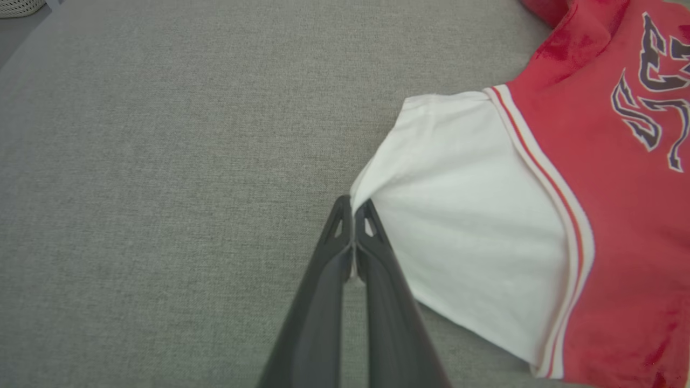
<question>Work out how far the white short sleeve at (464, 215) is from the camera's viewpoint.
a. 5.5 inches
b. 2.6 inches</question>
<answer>a. 5.5 inches</answer>
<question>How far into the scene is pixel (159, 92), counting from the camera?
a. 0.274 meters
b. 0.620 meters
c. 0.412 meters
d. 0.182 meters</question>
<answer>d. 0.182 meters</answer>
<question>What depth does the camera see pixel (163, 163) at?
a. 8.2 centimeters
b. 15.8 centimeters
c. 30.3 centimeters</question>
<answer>b. 15.8 centimeters</answer>
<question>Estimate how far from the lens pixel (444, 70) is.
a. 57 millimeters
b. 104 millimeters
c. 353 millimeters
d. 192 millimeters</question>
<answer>d. 192 millimeters</answer>
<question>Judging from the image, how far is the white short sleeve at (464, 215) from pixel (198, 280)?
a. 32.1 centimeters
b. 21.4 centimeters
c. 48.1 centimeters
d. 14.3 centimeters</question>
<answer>d. 14.3 centimeters</answer>
